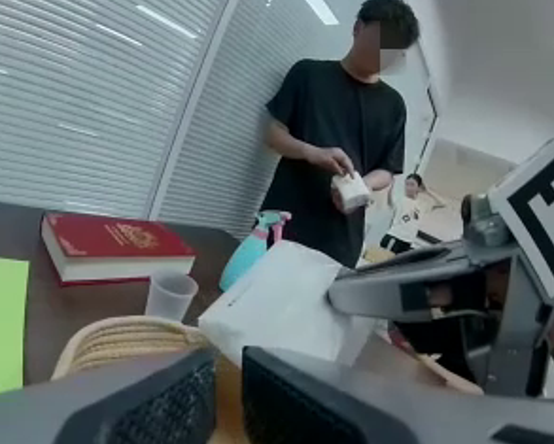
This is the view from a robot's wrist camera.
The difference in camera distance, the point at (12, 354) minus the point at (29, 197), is -38.5 centimetres.
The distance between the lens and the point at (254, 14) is 86.0 centimetres.
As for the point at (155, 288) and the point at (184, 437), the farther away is the point at (155, 288).
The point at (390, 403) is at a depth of 7.0 centimetres.
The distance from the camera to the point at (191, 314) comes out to 44.0 centimetres.
